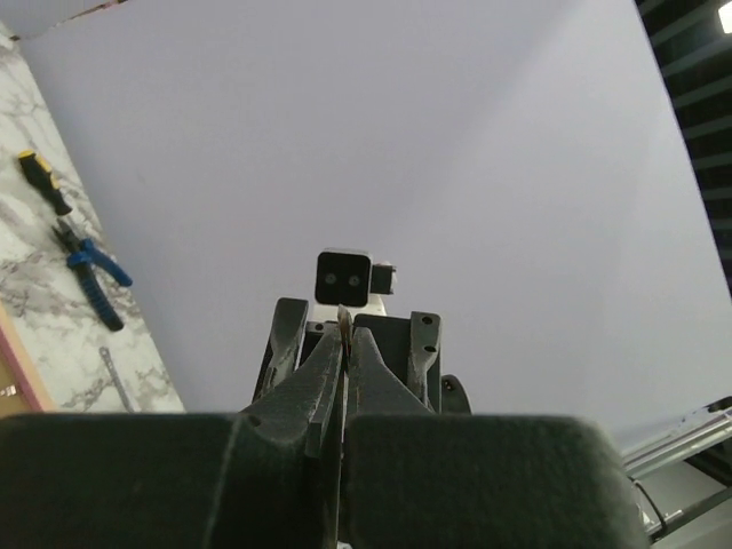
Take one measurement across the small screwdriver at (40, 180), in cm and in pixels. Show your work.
Actual size ≈ 8.2 cm
Edge pixels: (26, 151), (59, 215)
Apparent size = sqrt((59 - 26)^2 + (215 - 151)^2) = 72 px
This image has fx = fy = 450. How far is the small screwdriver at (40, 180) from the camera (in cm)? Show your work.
Depth = focal length * actual size / apparent size = 450 * 8.2 / 72 = 51.2 cm
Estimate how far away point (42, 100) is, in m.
0.681
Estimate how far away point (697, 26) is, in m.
2.576
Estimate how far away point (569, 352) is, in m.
0.801
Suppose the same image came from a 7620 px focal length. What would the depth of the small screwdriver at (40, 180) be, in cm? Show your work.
Depth = focal length * actual size / apparent size = 7620 * 8.2 / 72 = 867.8 cm
